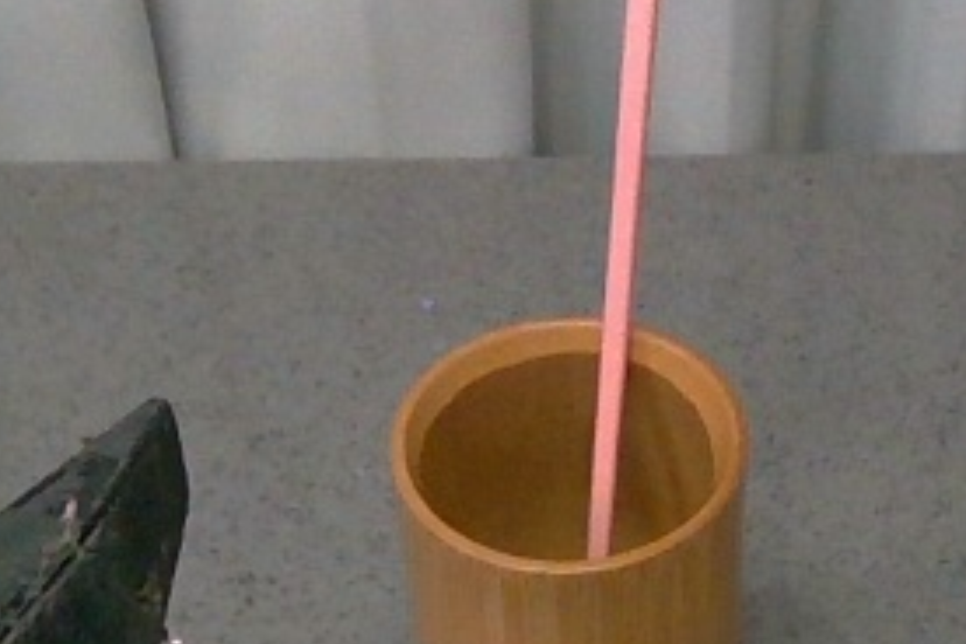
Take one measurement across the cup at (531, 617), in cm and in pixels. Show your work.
True size ≈ 7.2 cm
Edges: (418, 617), (736, 617)
Size in the image = 736 - 418 = 318 px
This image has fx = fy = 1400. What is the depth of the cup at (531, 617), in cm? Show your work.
Distance from the camera = focal length × true size / size in the image = 1400 × 7.2 / 318 = 31.7 cm
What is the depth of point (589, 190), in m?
0.63
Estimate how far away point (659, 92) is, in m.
0.66
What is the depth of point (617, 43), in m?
0.66
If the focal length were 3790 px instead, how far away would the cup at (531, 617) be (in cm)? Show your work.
Distance from the camera = focal length × true size / size in the image = 3790 × 7.2 / 318 = 85.8 cm
